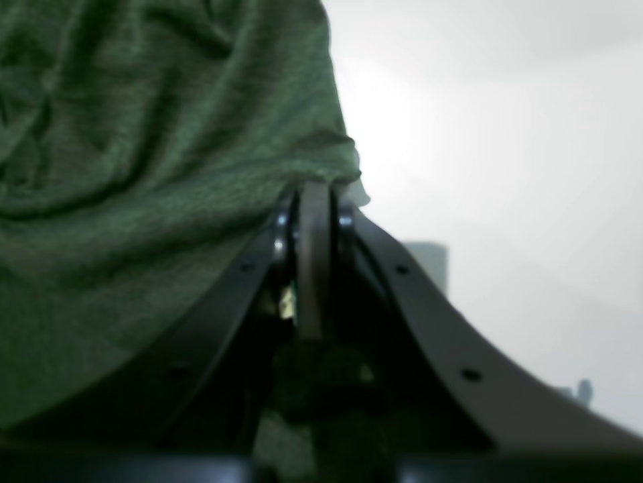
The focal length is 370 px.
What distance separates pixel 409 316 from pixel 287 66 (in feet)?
0.392

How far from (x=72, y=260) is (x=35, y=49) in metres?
0.093

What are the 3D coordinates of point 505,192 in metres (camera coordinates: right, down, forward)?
(0.079, -0.021, 0.158)

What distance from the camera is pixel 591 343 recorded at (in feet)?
0.519

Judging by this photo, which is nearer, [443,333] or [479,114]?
[443,333]

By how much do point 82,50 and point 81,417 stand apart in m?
0.161

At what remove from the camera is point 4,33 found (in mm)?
153

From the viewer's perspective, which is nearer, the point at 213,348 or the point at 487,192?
the point at 213,348

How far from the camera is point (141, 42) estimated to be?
0.491ft

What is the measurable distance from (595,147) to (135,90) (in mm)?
193

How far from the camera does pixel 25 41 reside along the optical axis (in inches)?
6.10

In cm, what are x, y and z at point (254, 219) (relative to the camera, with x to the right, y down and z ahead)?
(-2.6, -0.9, 14.2)

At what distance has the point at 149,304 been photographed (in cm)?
15.2

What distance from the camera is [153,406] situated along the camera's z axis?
0.050 meters

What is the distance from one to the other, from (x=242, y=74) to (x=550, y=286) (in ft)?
0.517

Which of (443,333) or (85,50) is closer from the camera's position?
(443,333)

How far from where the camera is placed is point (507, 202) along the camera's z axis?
0.518ft

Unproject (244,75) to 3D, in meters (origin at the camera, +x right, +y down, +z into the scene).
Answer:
(-0.031, -0.066, 0.147)

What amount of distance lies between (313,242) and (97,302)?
0.375ft

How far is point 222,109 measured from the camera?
0.486ft

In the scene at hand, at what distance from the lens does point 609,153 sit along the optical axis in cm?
15.0
